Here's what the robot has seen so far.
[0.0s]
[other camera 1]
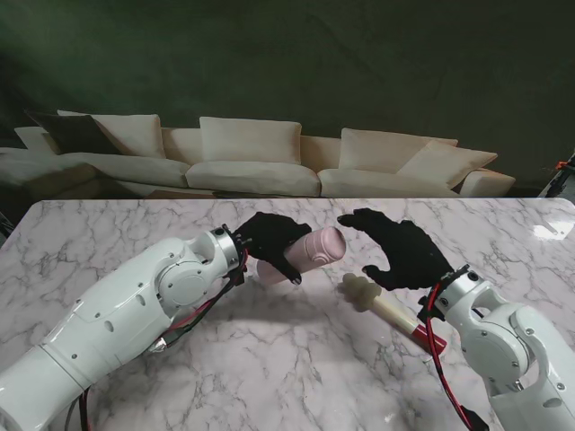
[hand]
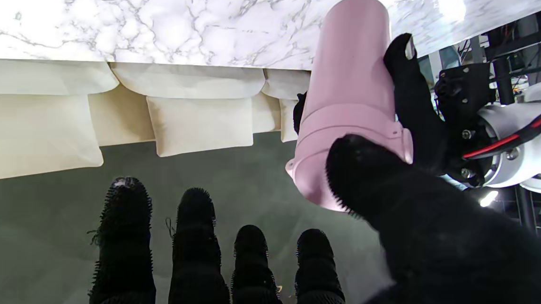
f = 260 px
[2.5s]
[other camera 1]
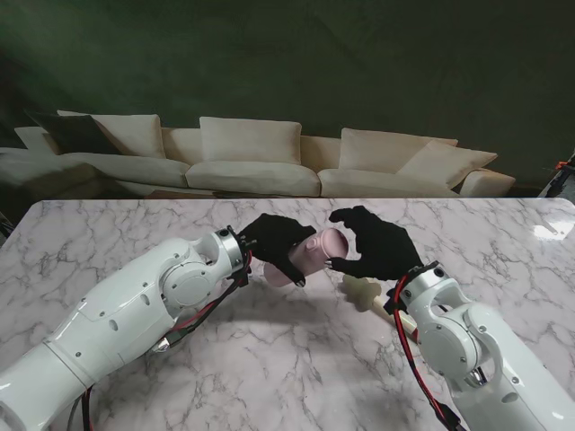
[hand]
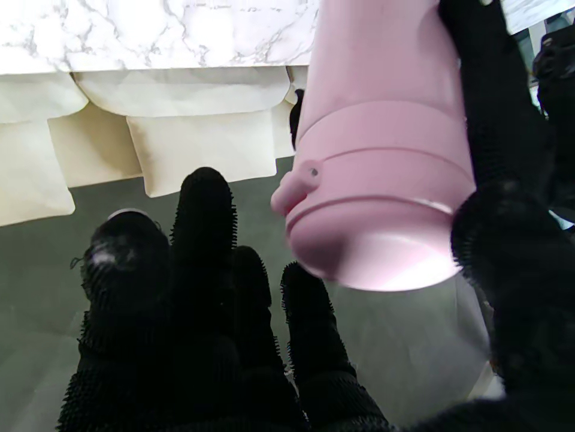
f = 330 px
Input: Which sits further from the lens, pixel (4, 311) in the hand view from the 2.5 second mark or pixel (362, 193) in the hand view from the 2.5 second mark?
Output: pixel (4, 311) in the hand view from the 2.5 second mark
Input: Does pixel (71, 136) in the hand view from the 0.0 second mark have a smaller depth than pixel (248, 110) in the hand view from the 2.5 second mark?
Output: yes
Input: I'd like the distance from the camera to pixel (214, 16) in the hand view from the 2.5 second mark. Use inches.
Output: 14.6
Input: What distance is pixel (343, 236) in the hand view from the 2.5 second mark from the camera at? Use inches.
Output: 4.1
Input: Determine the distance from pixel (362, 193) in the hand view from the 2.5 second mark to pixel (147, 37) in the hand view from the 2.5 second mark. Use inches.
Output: 15.1
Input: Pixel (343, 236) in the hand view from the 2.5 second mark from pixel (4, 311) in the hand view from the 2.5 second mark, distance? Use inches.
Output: 20.6
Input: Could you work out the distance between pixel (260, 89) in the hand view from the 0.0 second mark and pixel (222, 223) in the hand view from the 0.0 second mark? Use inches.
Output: 16.7
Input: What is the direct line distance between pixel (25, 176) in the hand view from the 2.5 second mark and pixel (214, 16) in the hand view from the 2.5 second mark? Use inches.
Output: 14.0
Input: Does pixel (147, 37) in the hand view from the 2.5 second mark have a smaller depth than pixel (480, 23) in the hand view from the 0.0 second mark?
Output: yes
